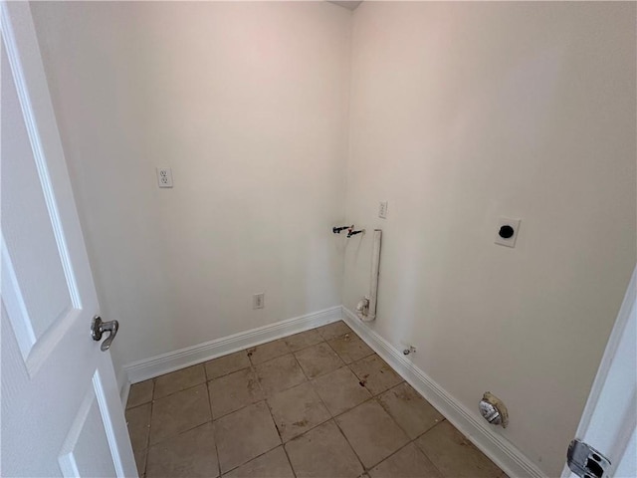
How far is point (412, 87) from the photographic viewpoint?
142cm

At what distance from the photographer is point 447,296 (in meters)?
1.39

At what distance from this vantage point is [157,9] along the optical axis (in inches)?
50.3

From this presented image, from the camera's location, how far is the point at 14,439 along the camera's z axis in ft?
1.21

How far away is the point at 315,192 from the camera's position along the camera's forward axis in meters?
1.94

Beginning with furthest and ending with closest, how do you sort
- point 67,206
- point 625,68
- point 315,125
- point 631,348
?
point 315,125
point 625,68
point 67,206
point 631,348

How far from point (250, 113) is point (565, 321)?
1836 millimetres

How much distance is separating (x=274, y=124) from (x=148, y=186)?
0.83m

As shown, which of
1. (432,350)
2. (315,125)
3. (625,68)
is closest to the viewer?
(625,68)

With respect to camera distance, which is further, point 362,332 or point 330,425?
point 362,332

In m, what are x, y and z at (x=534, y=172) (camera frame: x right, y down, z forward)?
(0.83, -0.25, 0.99)

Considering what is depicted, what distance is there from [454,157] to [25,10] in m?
1.46

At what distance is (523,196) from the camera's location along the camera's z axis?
3.39 ft

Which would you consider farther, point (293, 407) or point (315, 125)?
point (315, 125)

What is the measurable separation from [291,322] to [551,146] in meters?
1.90

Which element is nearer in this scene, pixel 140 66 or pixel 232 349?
pixel 140 66

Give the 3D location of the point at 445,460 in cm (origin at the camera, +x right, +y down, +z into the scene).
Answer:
(61, 107, 125)

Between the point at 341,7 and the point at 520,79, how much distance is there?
4.33 ft

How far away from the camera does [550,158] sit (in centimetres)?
94

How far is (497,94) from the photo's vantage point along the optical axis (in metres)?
1.07

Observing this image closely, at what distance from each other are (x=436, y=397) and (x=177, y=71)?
2.33 meters

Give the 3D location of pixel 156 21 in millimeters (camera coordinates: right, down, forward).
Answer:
(-802, -1079, 1285)

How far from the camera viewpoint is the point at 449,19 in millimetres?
1199
